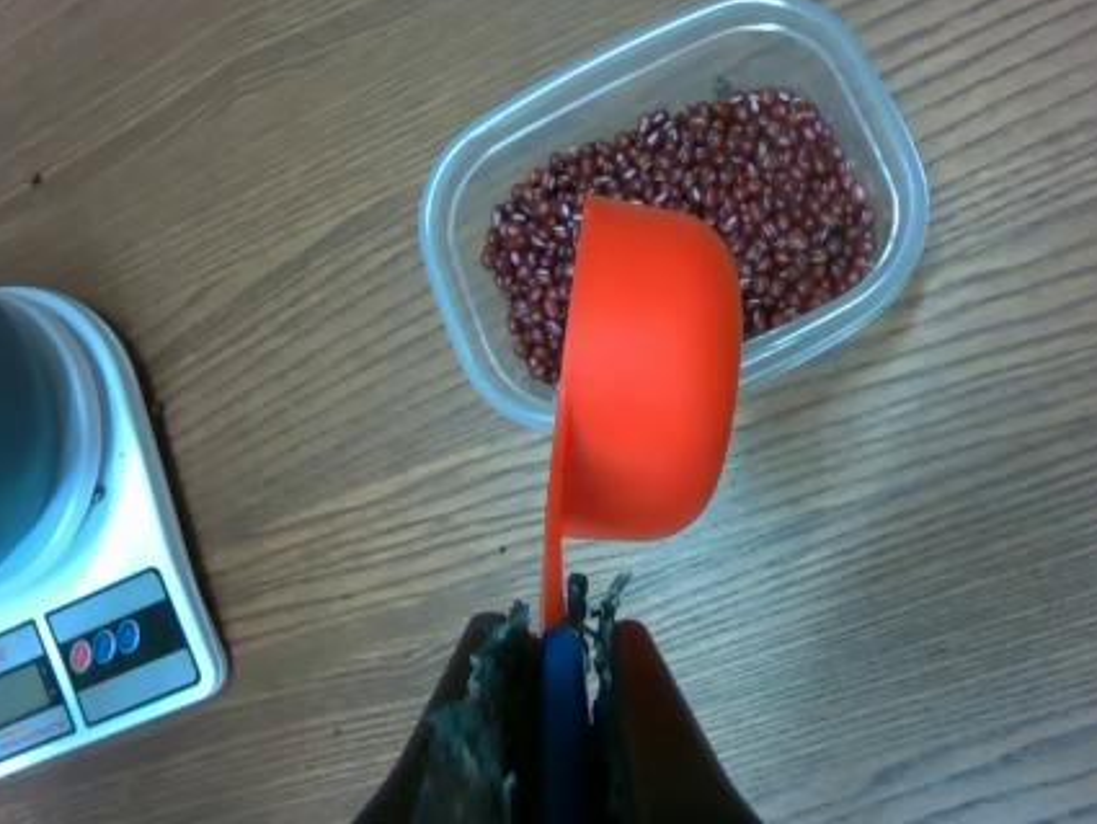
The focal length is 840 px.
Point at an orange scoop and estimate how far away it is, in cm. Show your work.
Location: (654, 334)
Endpoints: (559, 411), (728, 432)
Size in the image = sqrt((728 - 559)^2 + (432 - 411)^2) = 170 px
Real size ≈ 2.6 cm
Distance from the camera = focal length * real size / size in the image = 840 * 2.6 / 170 = 12.8 cm
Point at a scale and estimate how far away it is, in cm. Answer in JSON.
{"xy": [68, 652], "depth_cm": 37.9}
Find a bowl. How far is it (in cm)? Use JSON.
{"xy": [757, 37], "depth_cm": 27.6}
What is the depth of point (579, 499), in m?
0.12
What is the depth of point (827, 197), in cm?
29.3
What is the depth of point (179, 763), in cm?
38.1
